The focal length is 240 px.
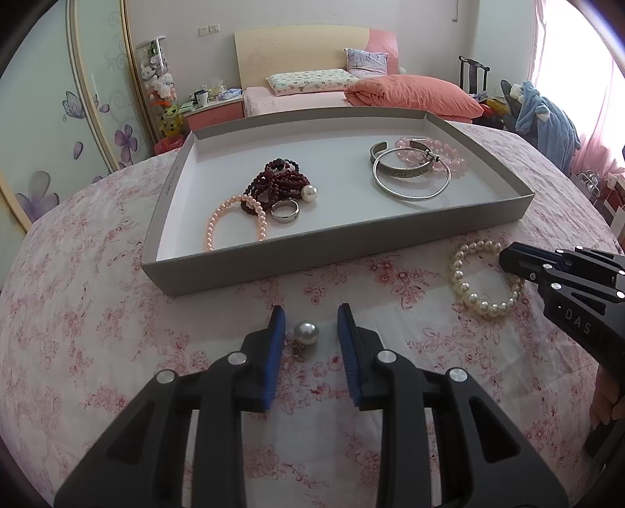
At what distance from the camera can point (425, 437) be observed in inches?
1.60

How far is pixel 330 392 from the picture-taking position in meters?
0.10

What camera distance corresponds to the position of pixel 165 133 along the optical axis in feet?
4.99

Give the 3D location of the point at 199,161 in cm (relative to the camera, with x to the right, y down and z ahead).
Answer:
(-12.9, -10.8, 24.1)

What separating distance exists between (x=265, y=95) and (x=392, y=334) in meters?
1.76

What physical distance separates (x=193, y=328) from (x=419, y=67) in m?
2.91

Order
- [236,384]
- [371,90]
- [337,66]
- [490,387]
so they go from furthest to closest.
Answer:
[337,66] → [371,90] → [490,387] → [236,384]

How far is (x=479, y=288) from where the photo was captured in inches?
5.23

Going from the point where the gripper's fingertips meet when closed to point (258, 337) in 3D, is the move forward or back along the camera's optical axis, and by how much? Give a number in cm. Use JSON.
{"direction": "back", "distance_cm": 3.8}

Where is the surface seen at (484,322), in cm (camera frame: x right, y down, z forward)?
(10.9, 4.2, 11.7)

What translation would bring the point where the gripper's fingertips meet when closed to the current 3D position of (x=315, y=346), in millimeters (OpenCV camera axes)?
(2, 12, -14)

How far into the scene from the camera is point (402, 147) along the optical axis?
8.93 inches

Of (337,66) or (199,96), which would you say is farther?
(337,66)

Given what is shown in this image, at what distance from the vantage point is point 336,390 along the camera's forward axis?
102 millimetres

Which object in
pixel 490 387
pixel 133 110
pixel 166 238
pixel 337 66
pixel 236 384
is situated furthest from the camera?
pixel 337 66

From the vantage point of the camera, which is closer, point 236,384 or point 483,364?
point 236,384

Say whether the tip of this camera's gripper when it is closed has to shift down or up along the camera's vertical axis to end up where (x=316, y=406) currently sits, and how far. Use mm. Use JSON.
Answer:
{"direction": "down", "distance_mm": 37}

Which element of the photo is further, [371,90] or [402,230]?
[371,90]

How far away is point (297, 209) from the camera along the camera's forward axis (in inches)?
6.84

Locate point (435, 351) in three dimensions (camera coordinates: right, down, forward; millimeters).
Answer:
(67, 52, 110)

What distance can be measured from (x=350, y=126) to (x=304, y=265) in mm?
222

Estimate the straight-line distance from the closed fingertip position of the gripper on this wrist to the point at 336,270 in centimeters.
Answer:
3.4

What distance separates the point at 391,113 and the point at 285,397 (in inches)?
13.16

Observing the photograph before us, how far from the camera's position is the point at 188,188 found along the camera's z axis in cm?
20.7

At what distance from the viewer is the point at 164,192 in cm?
15.5

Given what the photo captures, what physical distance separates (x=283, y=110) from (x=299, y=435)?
1.43m

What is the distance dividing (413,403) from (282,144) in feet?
0.88
